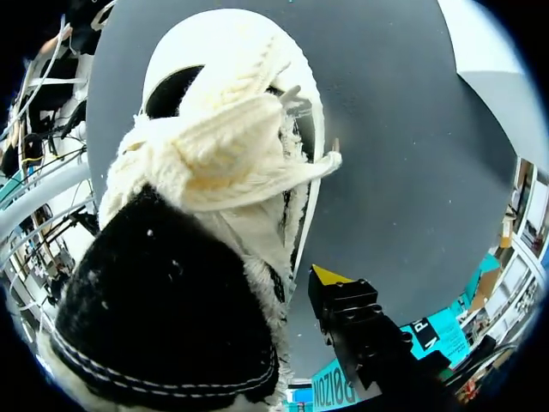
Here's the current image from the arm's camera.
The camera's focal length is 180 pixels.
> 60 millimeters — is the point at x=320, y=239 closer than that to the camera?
no
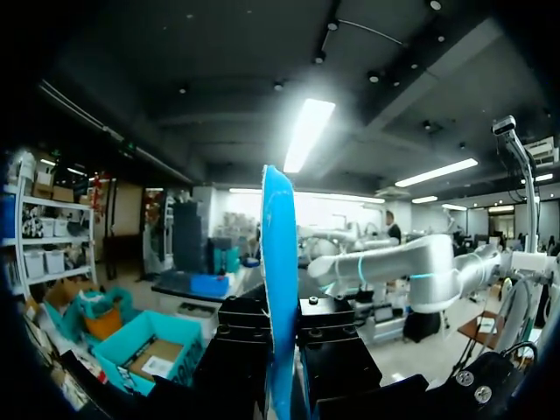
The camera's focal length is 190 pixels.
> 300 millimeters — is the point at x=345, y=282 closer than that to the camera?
no
